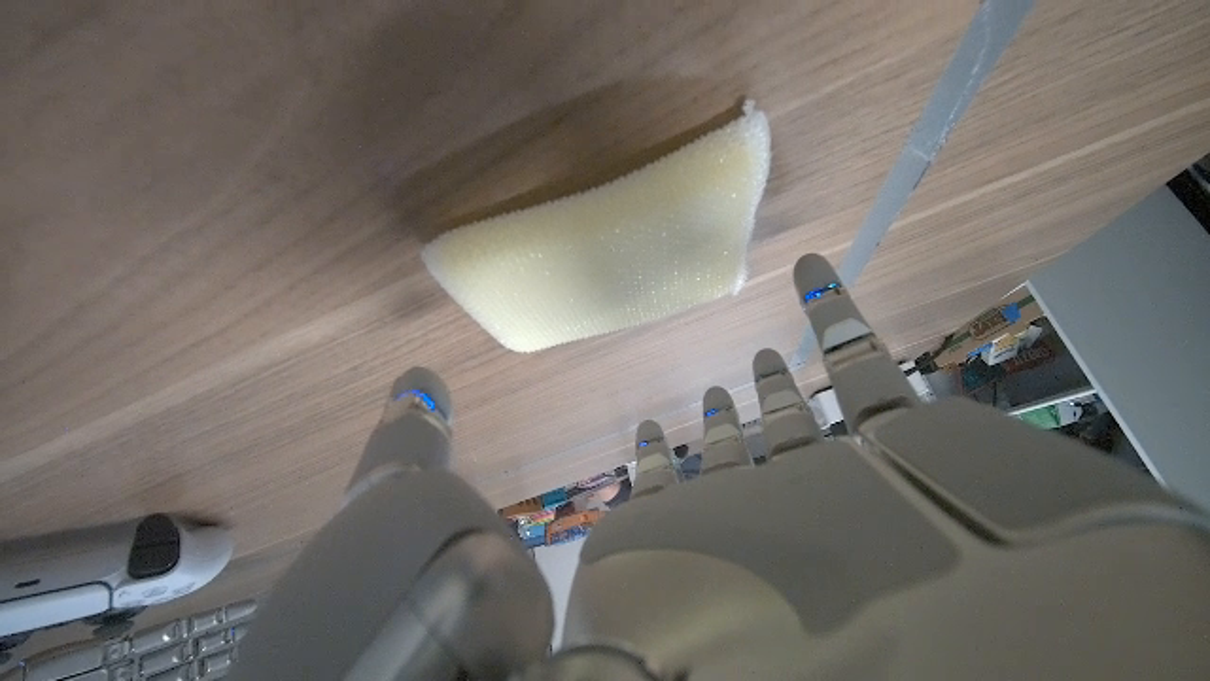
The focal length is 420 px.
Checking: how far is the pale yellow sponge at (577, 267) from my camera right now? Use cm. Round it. Its depth is about 14cm.
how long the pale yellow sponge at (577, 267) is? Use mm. Somewhere around 106mm.
